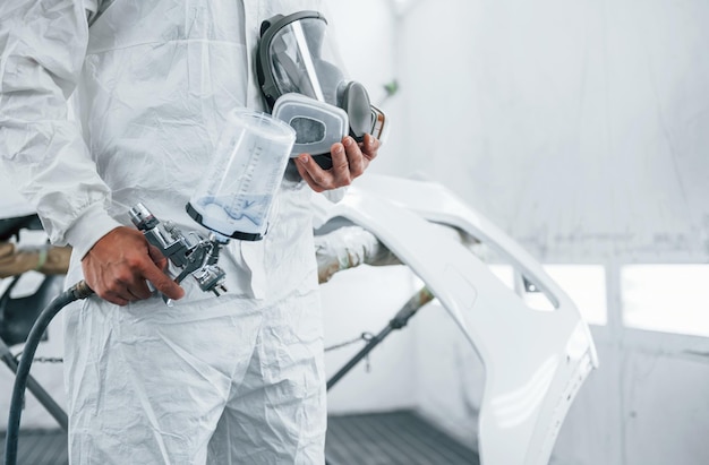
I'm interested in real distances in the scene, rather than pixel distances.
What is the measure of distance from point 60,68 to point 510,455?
818 millimetres

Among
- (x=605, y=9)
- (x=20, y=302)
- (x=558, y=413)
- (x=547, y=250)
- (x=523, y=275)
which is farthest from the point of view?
(x=20, y=302)

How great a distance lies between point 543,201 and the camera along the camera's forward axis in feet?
6.01

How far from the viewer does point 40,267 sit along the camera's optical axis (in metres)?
1.33

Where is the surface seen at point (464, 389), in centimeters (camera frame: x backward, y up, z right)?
(-239, -67, 47)

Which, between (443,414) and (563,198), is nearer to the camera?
(563,198)

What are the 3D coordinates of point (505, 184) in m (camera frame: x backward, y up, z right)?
(-2.04, 0.17, 0.55)

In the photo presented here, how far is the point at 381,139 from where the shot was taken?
77cm

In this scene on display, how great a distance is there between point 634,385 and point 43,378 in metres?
2.25

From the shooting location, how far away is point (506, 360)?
3.16 feet

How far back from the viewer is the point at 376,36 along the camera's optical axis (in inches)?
110

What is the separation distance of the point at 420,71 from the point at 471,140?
1.89 feet

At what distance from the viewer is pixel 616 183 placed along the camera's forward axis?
5.01 ft

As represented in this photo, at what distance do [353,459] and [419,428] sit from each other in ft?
1.71

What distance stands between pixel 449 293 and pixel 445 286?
15 millimetres

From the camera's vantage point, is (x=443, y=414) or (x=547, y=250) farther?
(x=443, y=414)

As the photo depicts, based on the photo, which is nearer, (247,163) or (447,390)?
(247,163)

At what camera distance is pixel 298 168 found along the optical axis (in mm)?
674

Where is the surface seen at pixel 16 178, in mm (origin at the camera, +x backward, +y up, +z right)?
(-593, 58, -358)

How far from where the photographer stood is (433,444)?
7.79 ft

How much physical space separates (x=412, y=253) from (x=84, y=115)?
602 millimetres

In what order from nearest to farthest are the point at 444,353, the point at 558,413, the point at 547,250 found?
the point at 558,413
the point at 547,250
the point at 444,353

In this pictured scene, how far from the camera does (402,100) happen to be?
2.82 meters
